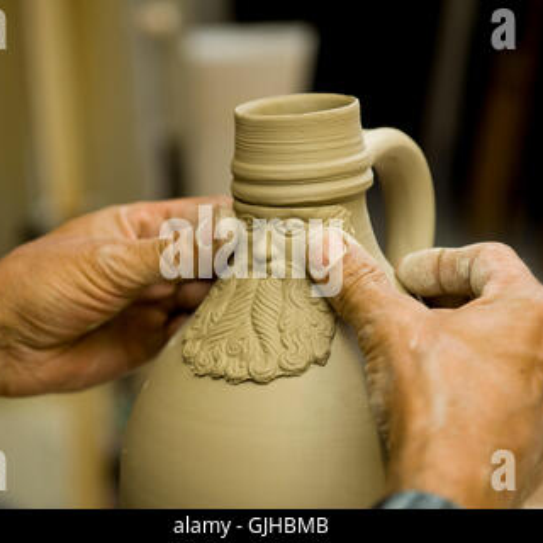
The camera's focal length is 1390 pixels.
[request] how far apart the clay jug near (274, 335) and the curved handle near (403, 190)
[reply] 14.3 centimetres
[request] Say whether the ornamental clay relief is located less than 30 centimetres from the camera that shot this. (Y/N)
[reply] N
[request] Please tell me the depth of the curved handle near (403, 190) as seen from the camera.
[reply] 76.6 centimetres
[request] Distance of the clay jug from the lens?
[reply] 66.9 centimetres
[request] How far away does point (513, 309) sit from the point where this was shot?
[reply] 63.9 centimetres
[request] the camera and point (353, 279) more than 29 centimetres apart? (Y/N)
[reply] Y
[request] If you stretched a string from point (513, 309) straight to the ornamental clay relief near (265, 309), how long would it be?
[reply] 12.0 centimetres
[request] Does point (474, 267) fall at a range of less than 30 centimetres from the camera? (Y/N)
[reply] N
